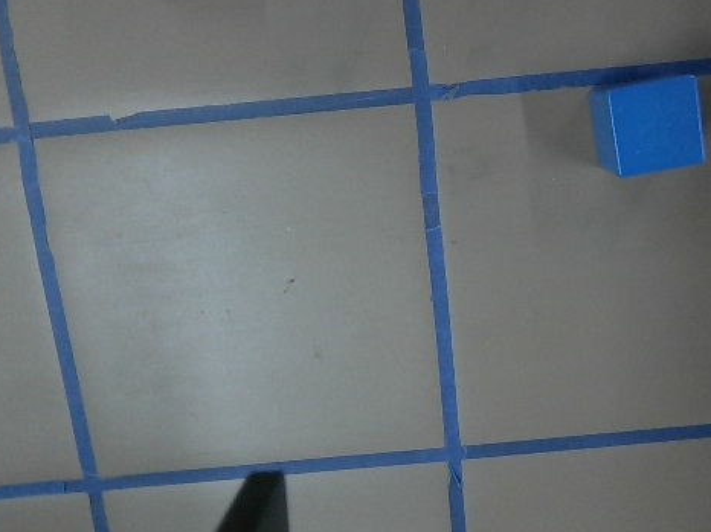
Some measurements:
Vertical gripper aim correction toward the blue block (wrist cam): Up.
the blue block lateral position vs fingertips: Right by 10 centimeters.
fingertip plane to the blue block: 24 centimeters.
